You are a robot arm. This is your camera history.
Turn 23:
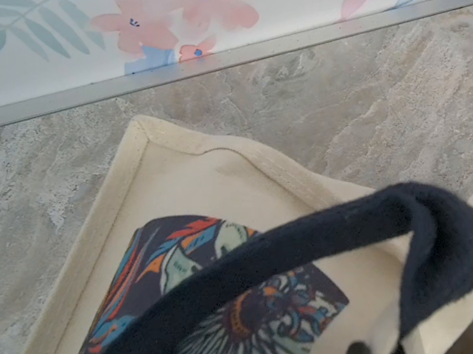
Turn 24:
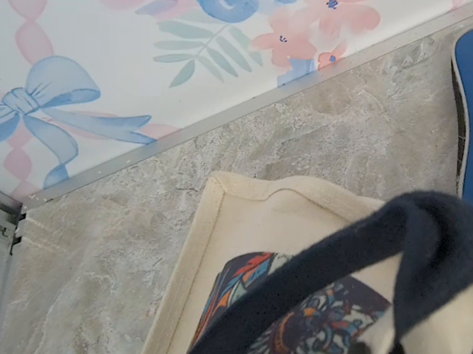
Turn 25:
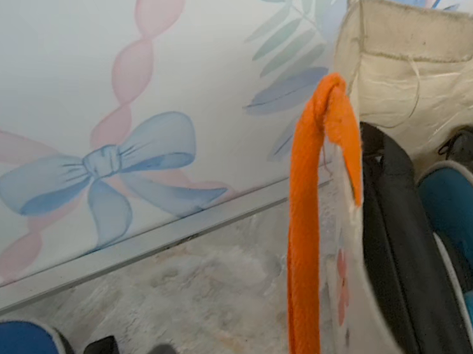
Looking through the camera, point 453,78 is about 8.1 inches away.
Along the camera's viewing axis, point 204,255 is 16.6 inches out.
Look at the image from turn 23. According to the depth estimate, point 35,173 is 17.1 inches from the camera.
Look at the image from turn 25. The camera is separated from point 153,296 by 16.0 inches.
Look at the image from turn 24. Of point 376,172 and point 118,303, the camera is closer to point 376,172.
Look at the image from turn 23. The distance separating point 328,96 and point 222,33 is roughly 5.2 inches.
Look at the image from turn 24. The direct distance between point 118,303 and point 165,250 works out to 2.1 inches.
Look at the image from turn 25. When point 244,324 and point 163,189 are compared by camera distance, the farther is point 163,189.
